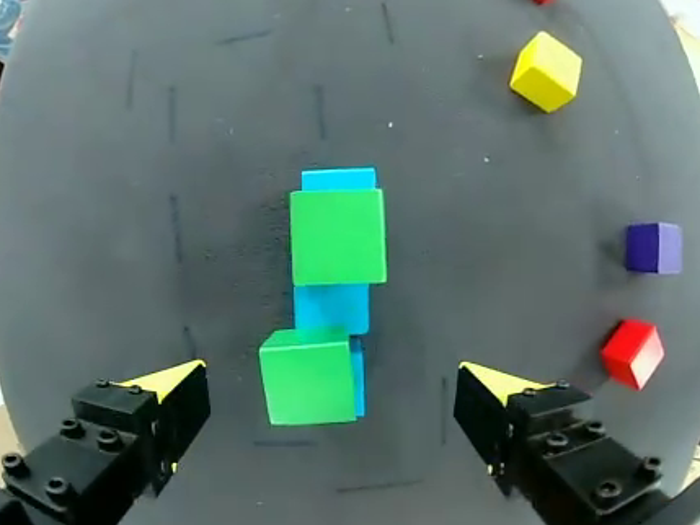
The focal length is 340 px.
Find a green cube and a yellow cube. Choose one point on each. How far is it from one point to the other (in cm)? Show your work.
Green cube: pixel (338, 242), depth ≈ 10.9 cm
Yellow cube: pixel (545, 79), depth ≈ 14.1 cm
Offset in the image plane ≈ 14.1 cm
Depth offset = 14.1 − 10.9 = 3.2 cm
Straight-line distance = √(offset in the image plane² + depth offset²) = √(14.1² + 3.2²) = 14.5 cm
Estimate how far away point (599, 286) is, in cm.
16.0
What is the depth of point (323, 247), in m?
0.109
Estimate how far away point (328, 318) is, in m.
0.137
